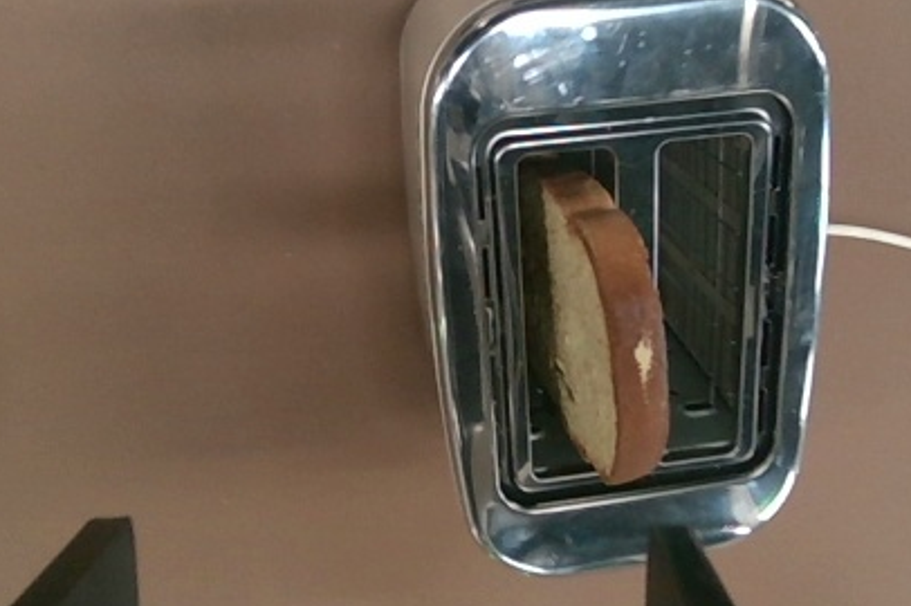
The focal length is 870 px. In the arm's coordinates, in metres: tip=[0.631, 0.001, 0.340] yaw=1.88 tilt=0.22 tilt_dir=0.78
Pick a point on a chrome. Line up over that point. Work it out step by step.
Chrome: pixel (651, 50)
Going straight down, the gripper lands at: (370, 147)
Offset right in the image ≈ 0.097 m
Offset up in the image ≈ 0.072 m
Image right, in the arm's axes = (cos(yaw), sin(yaw)) = (cos(1.88), sin(1.88)) = (-0.304, 0.953)
Image up, in the arm's axes = (-sin(yaw), cos(yaw)) = (-0.953, -0.304)
Move = offset right × image right + offset up × image up = 0.097 × (-0.304, 0.953) + 0.072 × (-0.953, -0.304) = (-0.098, 0.071) m
Goal = tip + move = (0.631, 0.001) + (-0.098, 0.071) = (0.533, 0.072) m
Distance to move = √((-0.098)² + 0.071²) = 0.121 m
Already lined up (within 0.02 m)? 0.121 ≥ 0.02, so no
